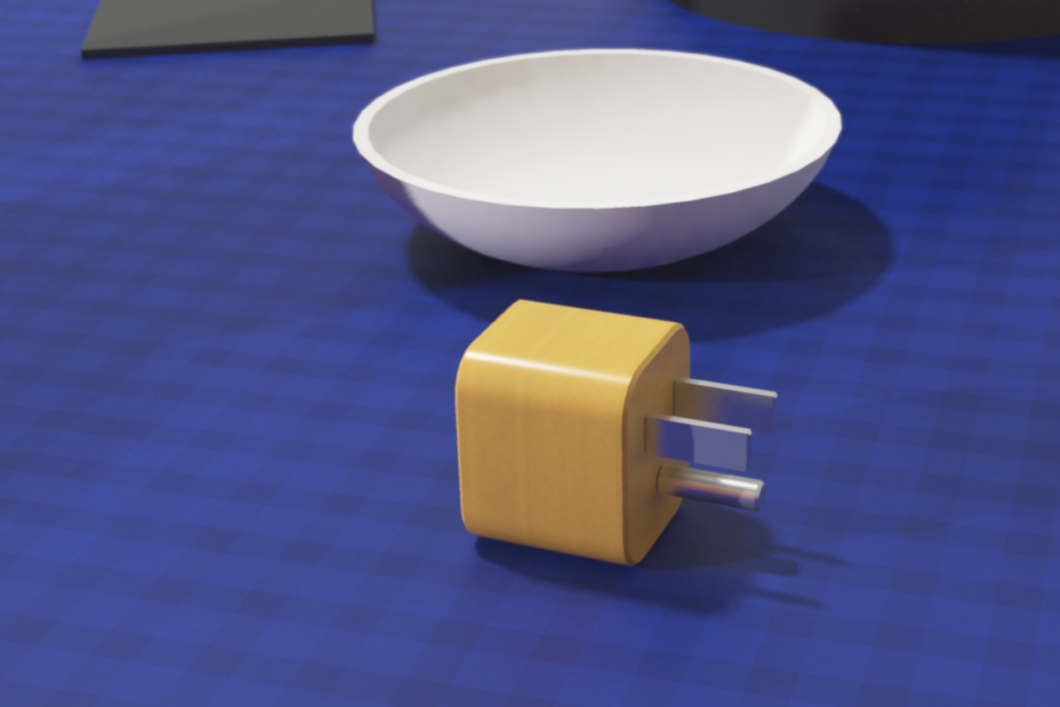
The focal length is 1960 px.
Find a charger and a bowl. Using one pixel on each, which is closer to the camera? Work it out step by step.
Charger: pixel (595, 432), depth: about 28.6 cm
Bowl: pixel (597, 154), depth: about 45.0 cm
Comparison: 28.6 < 45.0
Answer: charger
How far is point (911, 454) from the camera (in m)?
0.328
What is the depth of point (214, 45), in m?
0.553
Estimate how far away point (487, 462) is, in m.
0.296
